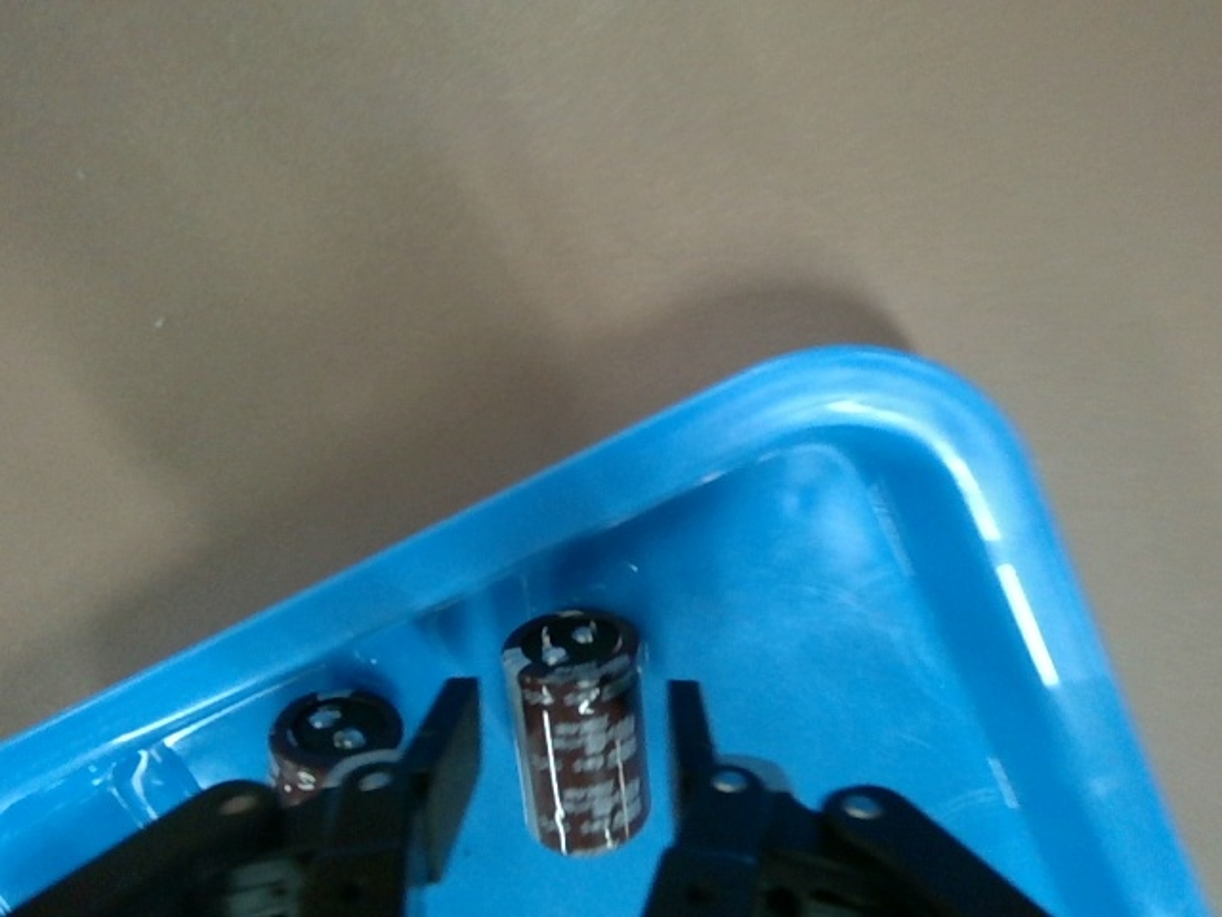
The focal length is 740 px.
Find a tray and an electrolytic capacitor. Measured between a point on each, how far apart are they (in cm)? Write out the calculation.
Tray: pixel (825, 543), depth ≈ 16.5 cm
Electrolytic capacitor: pixel (569, 660), depth ≈ 14.9 cm
Difference in the image plane ≈ 6.0 cm
Depth difference = 16.5 - 14.9 = 1.6 cm
Straight-line distance = √(difference in the image plane² + depth difference²) = √(6.0² + 1.6²) = 6.2 cm
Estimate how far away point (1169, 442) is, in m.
0.154
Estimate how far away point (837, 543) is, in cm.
16.5
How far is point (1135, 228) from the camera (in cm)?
14.2
